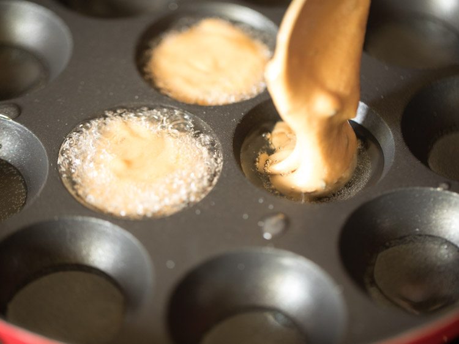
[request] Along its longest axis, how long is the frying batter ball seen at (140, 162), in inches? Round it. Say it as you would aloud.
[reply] Two inches.
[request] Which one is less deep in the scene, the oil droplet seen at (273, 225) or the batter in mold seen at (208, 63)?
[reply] The oil droplet.
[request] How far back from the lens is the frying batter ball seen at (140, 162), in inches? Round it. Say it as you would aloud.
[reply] Twelve inches.
